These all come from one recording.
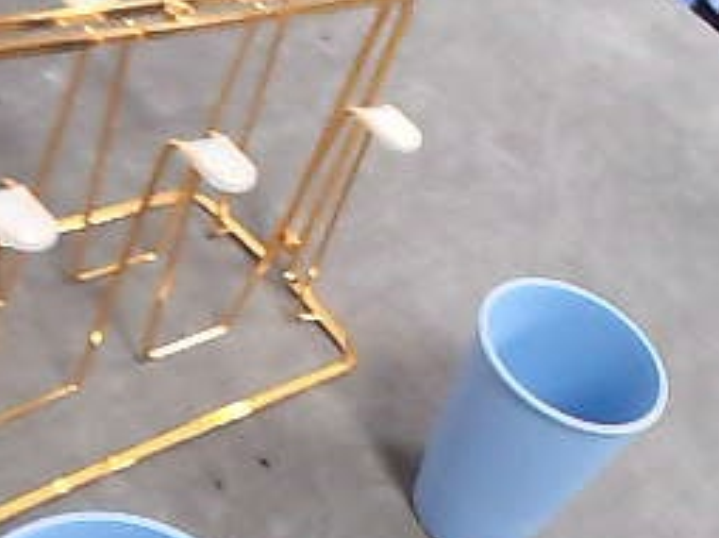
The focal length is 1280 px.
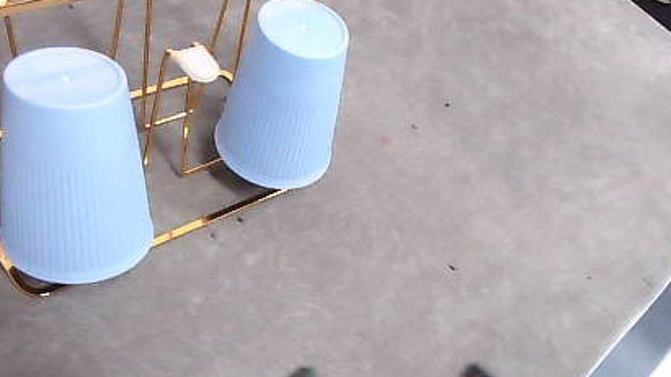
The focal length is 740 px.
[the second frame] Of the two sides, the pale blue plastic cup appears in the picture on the left.
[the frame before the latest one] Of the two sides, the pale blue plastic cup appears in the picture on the right.
